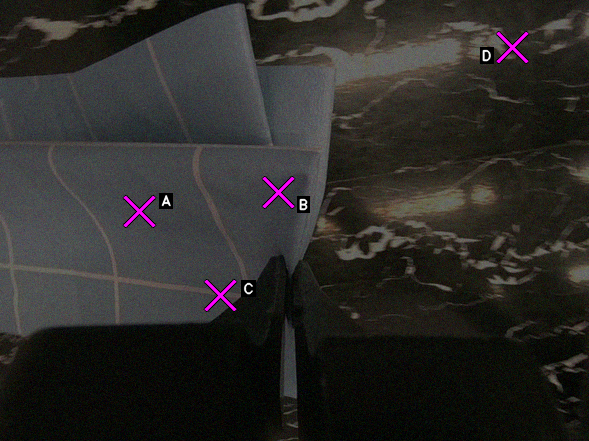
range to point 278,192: 5.1 inches.
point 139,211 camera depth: 7.5 inches.
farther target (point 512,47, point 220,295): Point 512,47.
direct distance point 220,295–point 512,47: 9.6 inches.
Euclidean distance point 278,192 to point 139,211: 3.8 inches.
